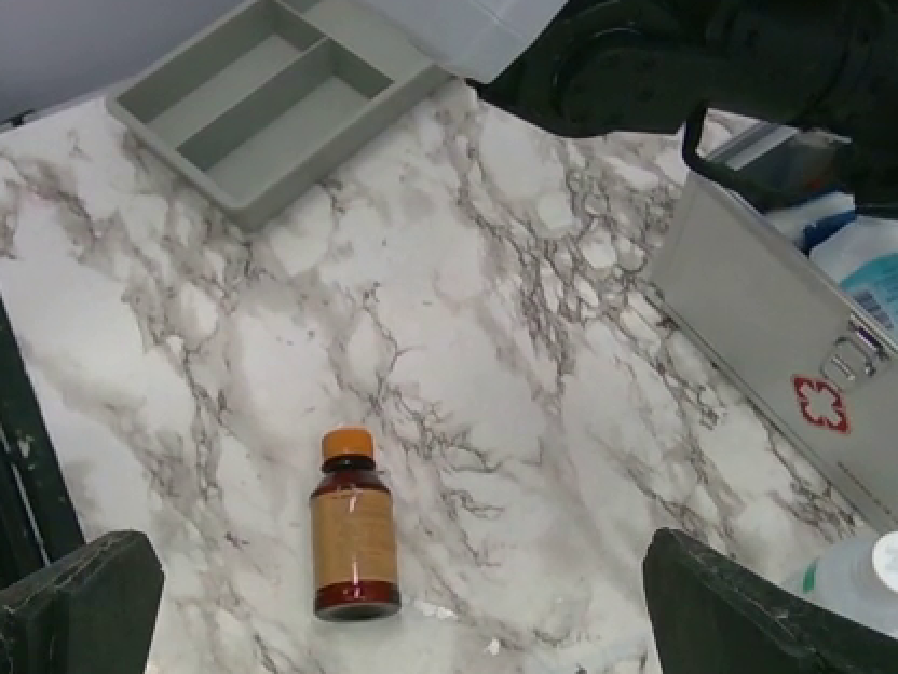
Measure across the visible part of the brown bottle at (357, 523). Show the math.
Real size ~ 4.2 cm
Opposite edges: (312, 525), (394, 522)
Size in pixels = sqrt((394 - 312)**2 + (525 - 522)**2) = 82 px
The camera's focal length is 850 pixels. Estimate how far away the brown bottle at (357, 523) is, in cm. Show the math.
Depth = focal length * real size / size in pixels = 850 * 4.2 / 82 = 43.5 cm
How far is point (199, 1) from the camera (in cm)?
64.3
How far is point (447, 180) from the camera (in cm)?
57.8
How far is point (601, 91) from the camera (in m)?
0.287
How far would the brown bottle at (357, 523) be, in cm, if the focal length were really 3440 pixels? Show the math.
Depth = focal length * real size / size in pixels = 3440 * 4.2 / 82 = 176.2 cm
